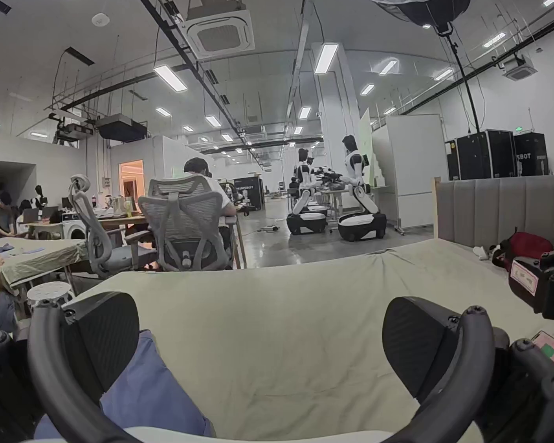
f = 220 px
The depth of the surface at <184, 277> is 111 cm.
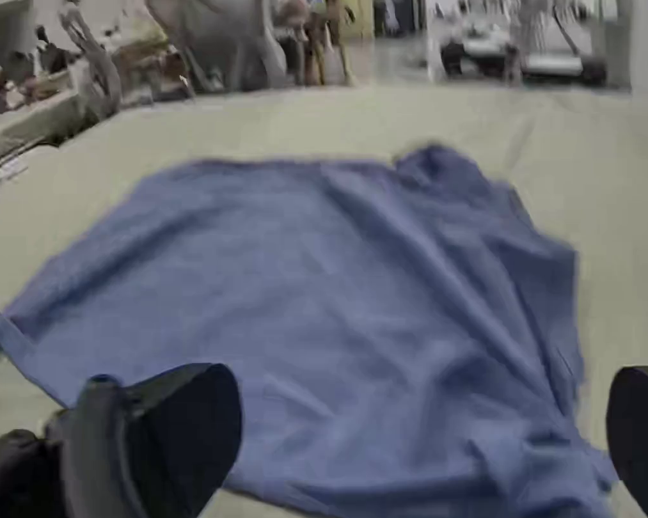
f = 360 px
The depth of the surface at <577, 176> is 43 cm.
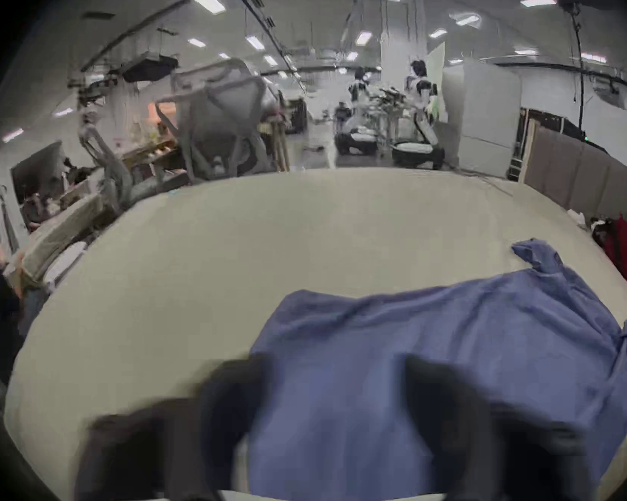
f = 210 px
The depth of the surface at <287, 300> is 25 cm.
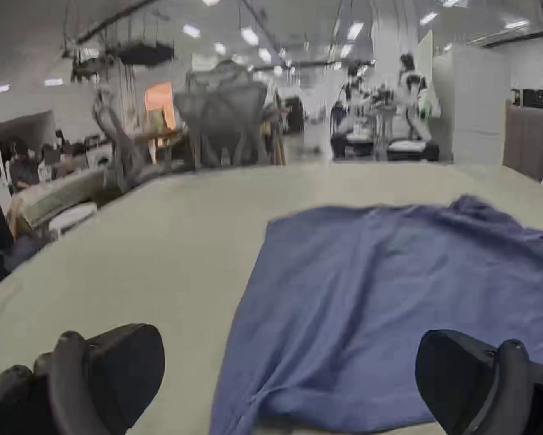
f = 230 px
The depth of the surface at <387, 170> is 87 cm.
